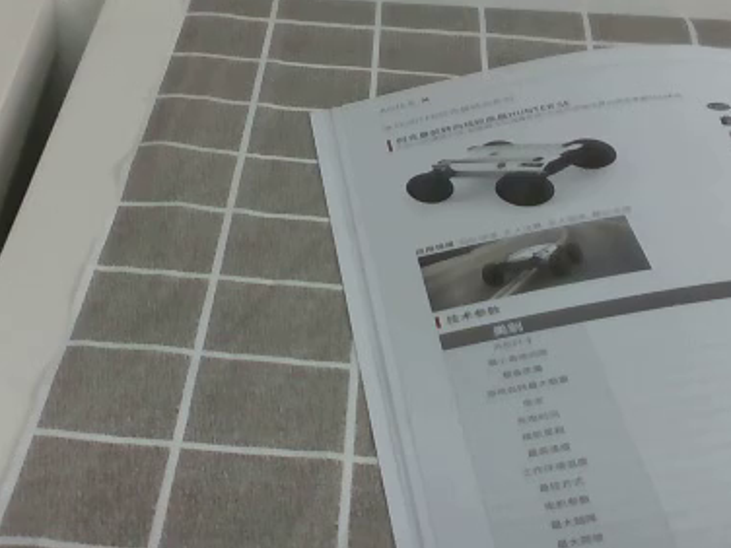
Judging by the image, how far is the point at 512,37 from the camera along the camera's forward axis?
565 millimetres

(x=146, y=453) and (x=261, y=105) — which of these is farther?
(x=261, y=105)

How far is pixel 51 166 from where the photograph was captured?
46.0cm

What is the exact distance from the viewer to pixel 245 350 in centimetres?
38.0

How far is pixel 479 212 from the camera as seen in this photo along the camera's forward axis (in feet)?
1.426

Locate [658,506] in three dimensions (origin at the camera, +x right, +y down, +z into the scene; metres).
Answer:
(0.082, 0.066, 0.331)

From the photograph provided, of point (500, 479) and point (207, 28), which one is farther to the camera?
point (207, 28)

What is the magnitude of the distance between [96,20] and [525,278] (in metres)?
0.298

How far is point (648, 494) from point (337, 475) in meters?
0.089

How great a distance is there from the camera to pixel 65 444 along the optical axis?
0.342m

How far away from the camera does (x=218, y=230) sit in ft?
1.416

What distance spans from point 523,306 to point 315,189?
0.338 feet

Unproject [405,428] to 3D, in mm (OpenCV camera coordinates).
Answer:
(12, 47, 354)

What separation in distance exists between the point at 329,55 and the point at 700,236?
0.202 metres

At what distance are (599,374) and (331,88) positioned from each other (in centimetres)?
20.6

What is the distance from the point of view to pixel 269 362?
0.376 m

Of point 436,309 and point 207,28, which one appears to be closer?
point 436,309

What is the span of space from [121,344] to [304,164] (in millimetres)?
124

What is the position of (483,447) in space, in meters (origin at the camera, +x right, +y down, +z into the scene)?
(0.035, 0.052, 0.348)

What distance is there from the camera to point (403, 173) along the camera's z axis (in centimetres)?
45.8

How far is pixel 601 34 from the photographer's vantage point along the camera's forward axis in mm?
574
